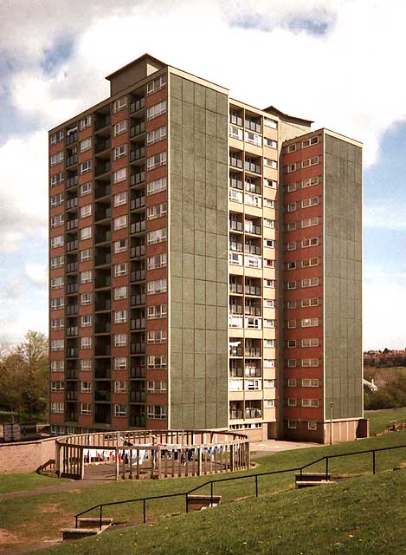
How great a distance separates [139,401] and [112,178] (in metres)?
26.2

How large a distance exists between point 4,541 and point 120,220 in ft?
163

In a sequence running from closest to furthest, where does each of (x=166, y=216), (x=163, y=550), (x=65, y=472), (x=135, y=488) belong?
(x=163, y=550)
(x=135, y=488)
(x=65, y=472)
(x=166, y=216)

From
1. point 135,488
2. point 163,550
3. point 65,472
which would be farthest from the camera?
point 65,472

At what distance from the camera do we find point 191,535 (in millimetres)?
22266

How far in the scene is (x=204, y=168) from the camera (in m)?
72.3

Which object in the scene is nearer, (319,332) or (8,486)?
(8,486)

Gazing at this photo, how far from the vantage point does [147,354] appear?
69.2 metres

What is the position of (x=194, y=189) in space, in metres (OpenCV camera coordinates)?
(-0.94, -9.49, 70.94)

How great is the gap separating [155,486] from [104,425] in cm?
3574

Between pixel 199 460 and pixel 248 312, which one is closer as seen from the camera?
pixel 199 460

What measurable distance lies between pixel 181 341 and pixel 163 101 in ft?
84.1

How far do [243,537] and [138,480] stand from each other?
23.9 m

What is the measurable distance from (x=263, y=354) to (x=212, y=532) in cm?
5740

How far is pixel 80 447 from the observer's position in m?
45.6

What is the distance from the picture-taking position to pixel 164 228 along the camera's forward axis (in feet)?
226

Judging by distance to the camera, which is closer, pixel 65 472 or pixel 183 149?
pixel 65 472

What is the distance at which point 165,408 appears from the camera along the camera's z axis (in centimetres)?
6594

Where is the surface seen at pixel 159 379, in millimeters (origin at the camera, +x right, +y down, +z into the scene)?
(-4442, 10439, 67375)

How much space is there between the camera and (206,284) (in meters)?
71.2

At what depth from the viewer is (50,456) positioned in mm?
52594

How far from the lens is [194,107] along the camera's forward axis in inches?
2822

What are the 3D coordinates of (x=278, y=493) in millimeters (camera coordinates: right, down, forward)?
(3234, 9274, 28188)
